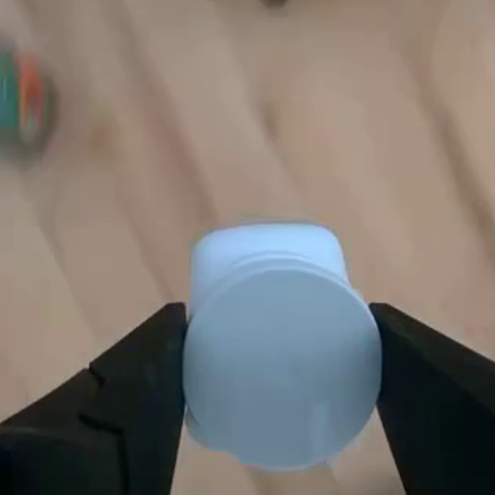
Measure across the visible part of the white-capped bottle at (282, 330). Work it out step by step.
True size ≈ 4.9 cm
Opposite edges: (282, 224), (282, 469)
Size in pixels = 469 - 224 = 245 px
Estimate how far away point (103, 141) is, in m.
0.283
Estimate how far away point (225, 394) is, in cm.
9.2
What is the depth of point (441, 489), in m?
0.075
